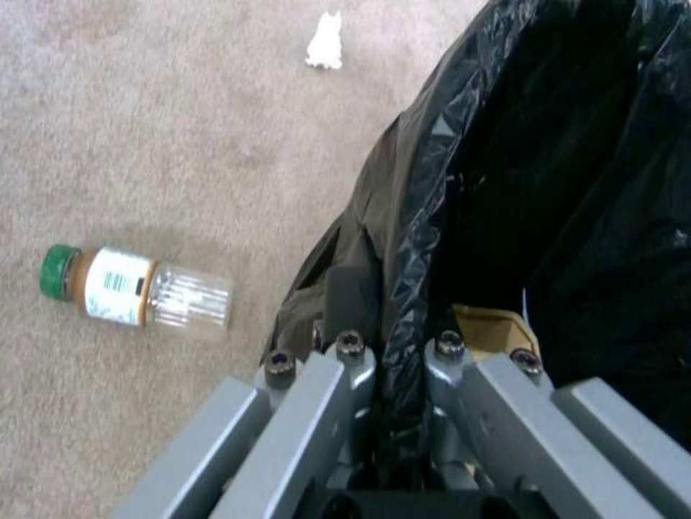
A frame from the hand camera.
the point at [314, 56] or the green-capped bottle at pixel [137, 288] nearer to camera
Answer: the green-capped bottle at pixel [137, 288]
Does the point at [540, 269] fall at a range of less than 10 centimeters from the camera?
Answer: no
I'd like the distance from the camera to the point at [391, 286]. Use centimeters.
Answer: 9.5 centimeters
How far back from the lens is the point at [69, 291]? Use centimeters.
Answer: 31.6 centimeters
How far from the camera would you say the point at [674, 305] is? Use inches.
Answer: 7.2 inches
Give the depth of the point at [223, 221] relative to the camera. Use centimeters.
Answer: 42.5 centimeters
